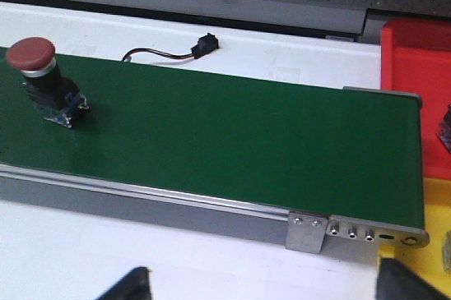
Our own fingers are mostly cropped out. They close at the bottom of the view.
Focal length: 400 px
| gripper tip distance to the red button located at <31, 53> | 12 in |
